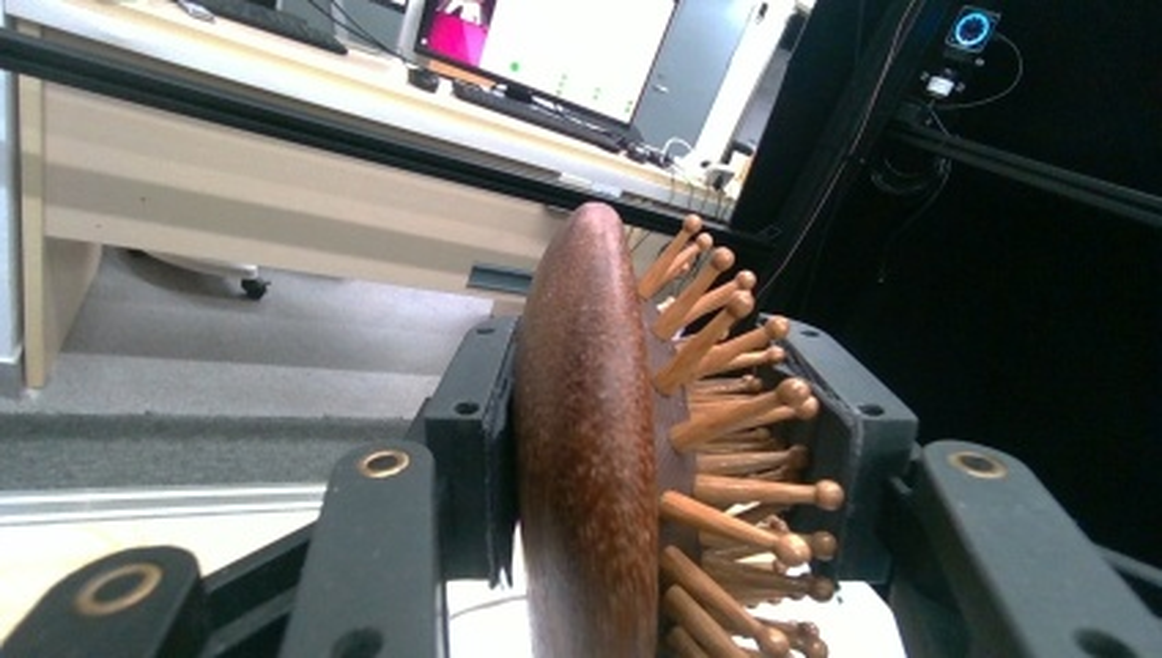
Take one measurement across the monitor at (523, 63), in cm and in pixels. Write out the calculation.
True size ≈ 55.5 cm
Edge pixels: (445, 63), (653, 63)
Size in pixels = 653 − 445 = 208 px
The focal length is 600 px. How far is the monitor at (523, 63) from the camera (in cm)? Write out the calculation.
Distance = focal length × true size / size in pixels = 600 × 55.5 / 208 = 160.1 cm
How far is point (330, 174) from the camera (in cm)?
116.4
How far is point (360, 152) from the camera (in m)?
0.854
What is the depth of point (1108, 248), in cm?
96.9
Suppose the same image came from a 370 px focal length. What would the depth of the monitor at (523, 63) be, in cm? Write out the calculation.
Distance = focal length × true size / size in pixels = 370 × 55.5 / 208 = 98.7 cm
